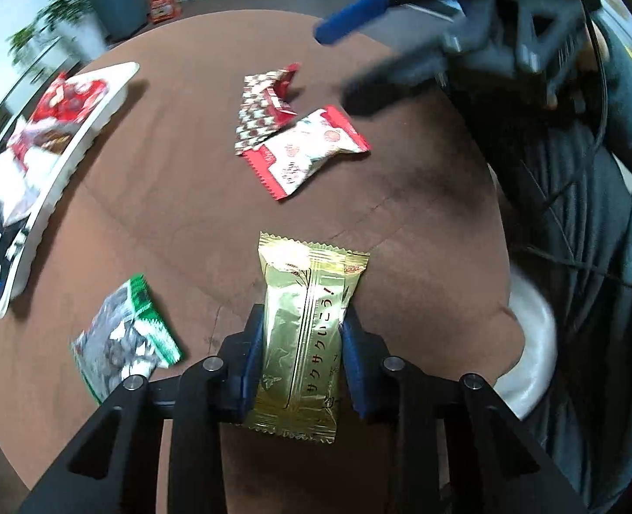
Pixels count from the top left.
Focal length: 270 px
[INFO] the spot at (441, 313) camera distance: 12 cm
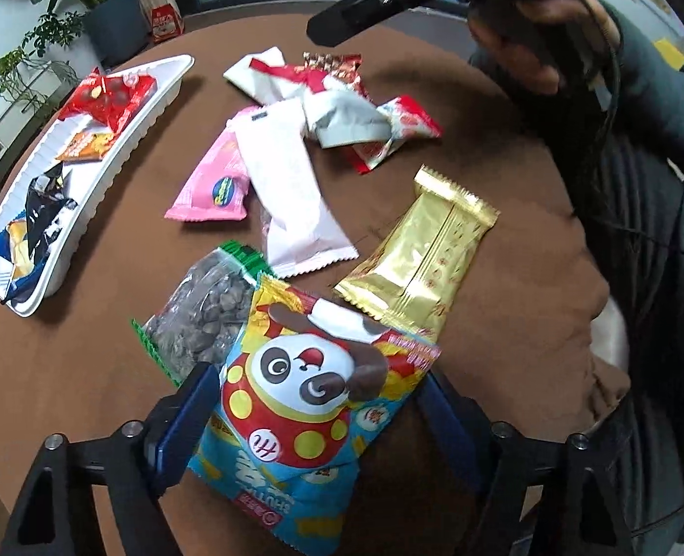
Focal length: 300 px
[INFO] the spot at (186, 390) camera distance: 9 cm
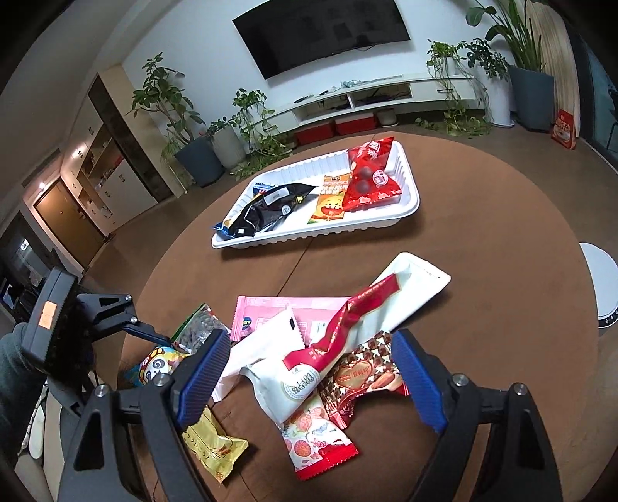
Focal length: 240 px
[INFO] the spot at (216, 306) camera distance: 26 cm
